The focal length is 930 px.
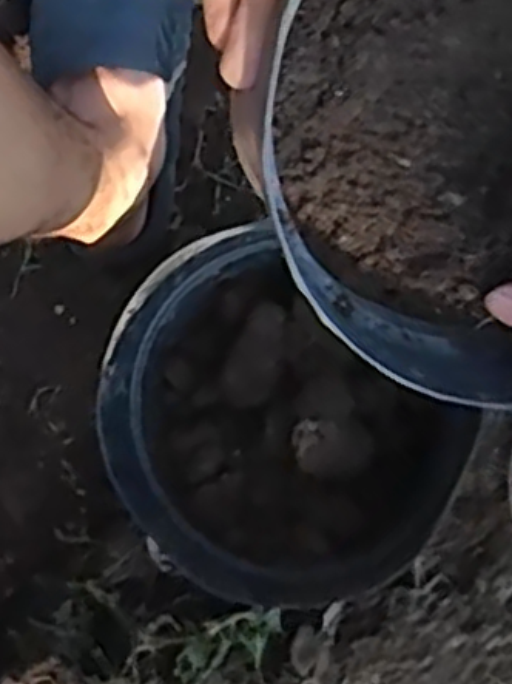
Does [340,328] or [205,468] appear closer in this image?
[340,328]

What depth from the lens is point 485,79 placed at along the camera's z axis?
0.358 m

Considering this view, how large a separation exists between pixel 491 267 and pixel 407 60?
0.080m

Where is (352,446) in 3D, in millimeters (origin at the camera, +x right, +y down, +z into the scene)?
(58, 62, 609)

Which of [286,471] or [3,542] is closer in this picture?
[286,471]

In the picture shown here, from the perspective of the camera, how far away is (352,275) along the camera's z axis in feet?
1.119

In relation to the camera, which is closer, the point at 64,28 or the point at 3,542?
the point at 64,28

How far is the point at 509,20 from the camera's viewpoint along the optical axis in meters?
0.353

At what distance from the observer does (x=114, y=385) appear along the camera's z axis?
59.4cm

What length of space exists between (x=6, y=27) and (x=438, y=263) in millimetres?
514

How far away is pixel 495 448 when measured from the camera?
0.671m

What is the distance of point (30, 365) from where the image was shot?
725 millimetres

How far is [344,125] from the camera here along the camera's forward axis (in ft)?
1.093

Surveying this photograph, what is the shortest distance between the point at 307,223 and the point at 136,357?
11.84 inches

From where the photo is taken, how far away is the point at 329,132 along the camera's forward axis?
333 millimetres

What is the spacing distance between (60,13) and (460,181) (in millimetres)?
385

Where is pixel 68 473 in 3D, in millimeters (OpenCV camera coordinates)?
(-143, 98, 721)

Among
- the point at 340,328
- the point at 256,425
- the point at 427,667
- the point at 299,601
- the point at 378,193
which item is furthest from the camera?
the point at 427,667

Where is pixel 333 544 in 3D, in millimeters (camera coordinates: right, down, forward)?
(46, 122, 619)

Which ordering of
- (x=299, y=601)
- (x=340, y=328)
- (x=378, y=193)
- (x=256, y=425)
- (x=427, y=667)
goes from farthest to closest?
(x=427, y=667), (x=256, y=425), (x=299, y=601), (x=378, y=193), (x=340, y=328)

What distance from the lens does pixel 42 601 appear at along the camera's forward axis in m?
0.676

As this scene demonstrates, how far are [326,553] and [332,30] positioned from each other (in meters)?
0.379

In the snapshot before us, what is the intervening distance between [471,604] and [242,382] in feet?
0.710
